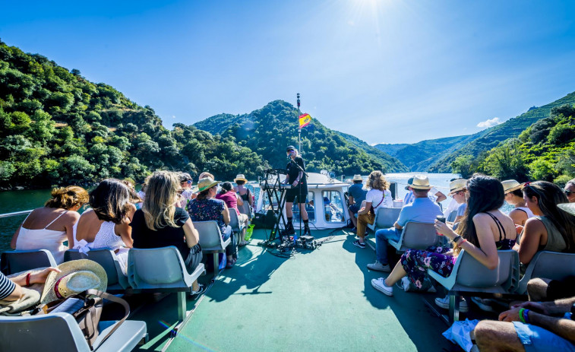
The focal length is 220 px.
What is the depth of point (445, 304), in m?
2.328
